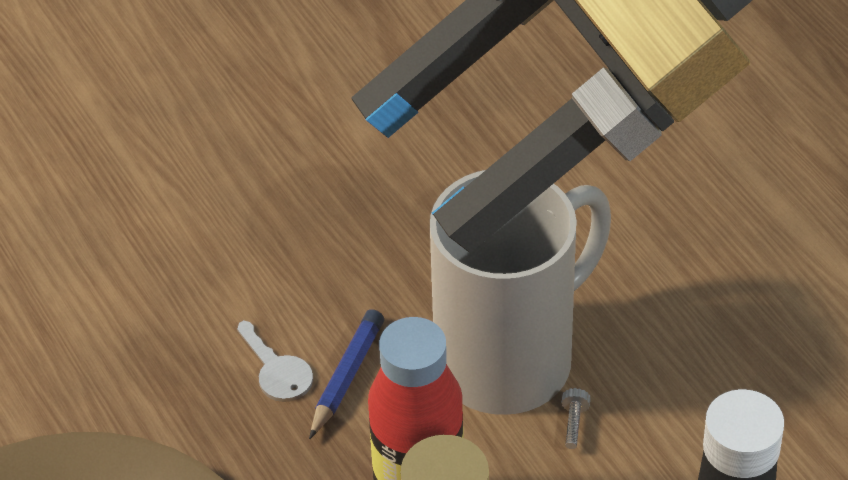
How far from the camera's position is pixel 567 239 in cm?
114.3

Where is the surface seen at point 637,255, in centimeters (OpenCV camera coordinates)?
(11.5, 0.8, 127.7)

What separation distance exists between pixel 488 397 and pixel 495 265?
0.071m

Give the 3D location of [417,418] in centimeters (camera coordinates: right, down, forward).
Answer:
(-0.3, 8.1, 108.0)

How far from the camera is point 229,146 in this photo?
1336mm

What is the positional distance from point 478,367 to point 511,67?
24.9cm

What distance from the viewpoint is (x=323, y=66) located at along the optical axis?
137.6cm

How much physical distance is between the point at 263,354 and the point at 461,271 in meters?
0.150

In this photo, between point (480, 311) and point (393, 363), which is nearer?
point (393, 363)

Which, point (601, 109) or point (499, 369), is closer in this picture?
point (601, 109)

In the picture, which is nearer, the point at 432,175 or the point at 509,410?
the point at 509,410

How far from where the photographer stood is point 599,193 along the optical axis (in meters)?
1.191

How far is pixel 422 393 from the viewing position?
107.4 centimetres

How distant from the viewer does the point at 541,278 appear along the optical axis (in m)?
1.135

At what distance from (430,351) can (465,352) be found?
11.7 centimetres

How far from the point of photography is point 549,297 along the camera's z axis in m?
1.150

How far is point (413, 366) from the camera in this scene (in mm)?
1060
